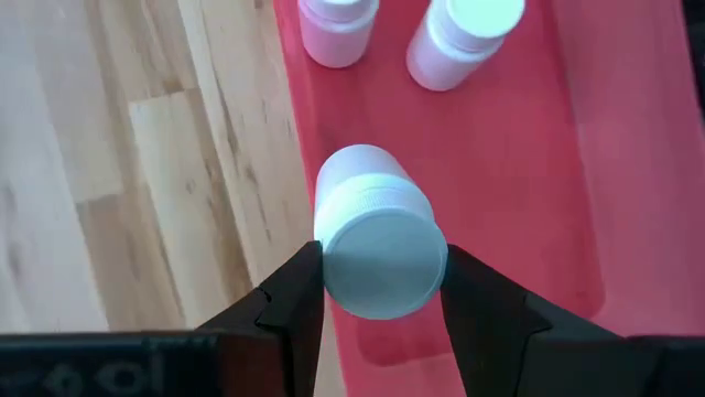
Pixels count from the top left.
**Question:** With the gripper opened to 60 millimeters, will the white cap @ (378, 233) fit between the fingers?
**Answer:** Yes

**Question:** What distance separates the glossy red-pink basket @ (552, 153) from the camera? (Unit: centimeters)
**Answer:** 23.1 centimeters

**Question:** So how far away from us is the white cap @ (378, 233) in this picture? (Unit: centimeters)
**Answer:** 9.2 centimeters

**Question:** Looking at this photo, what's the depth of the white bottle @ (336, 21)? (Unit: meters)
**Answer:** 0.163 meters

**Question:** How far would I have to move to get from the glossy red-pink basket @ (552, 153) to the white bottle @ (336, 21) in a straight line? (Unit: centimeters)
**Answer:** 16.1 centimeters

